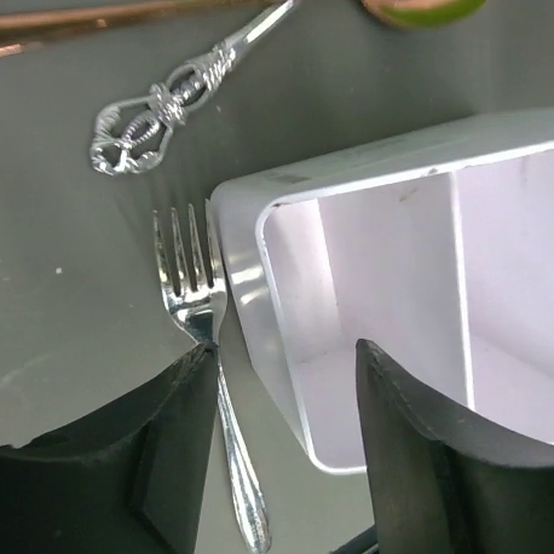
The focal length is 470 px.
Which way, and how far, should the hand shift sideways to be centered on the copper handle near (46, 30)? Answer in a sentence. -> That's 8.0 cm left.
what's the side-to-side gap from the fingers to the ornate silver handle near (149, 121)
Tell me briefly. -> Around 5.1 cm left.
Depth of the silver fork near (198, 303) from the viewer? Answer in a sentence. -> The camera is 20.1 cm from the silver fork near (198, 303).
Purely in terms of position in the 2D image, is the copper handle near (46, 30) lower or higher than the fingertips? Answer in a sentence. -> The copper handle near (46, 30) is higher in the 2D image.
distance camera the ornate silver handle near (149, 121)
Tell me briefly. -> Maybe 17.4 cm.
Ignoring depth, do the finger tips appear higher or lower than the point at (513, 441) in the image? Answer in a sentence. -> In the image, the finger tips appear higher than the point at (513, 441).
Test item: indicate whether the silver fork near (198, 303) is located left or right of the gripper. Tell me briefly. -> Going by the photo, left.
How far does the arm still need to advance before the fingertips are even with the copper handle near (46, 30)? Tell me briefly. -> Approx. 8.4 cm.
